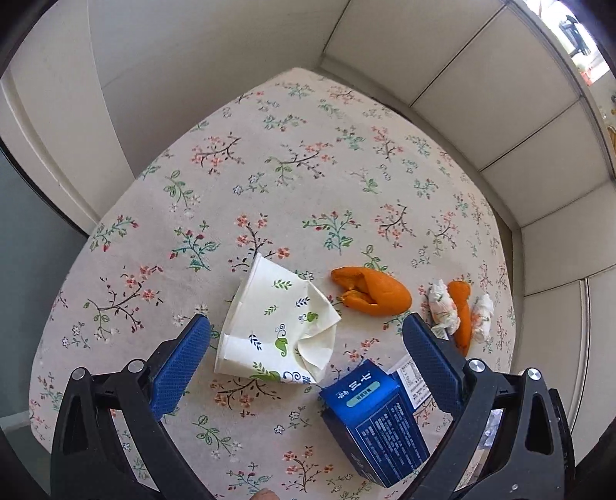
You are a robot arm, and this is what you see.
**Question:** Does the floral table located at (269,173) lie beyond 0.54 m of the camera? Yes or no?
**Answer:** No.

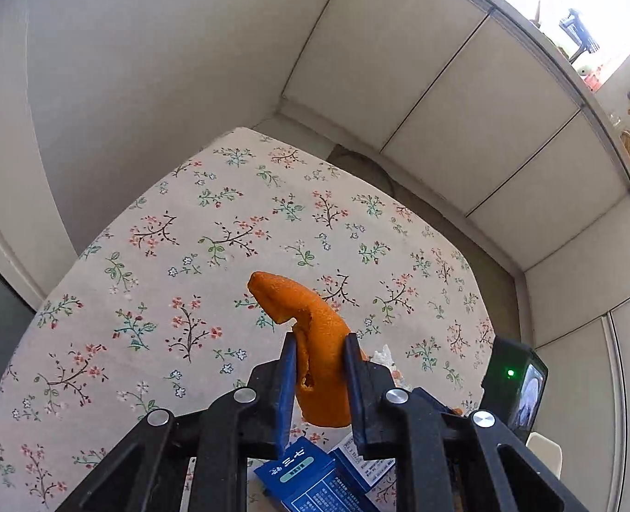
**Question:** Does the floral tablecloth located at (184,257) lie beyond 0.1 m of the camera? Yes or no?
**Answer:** Yes.

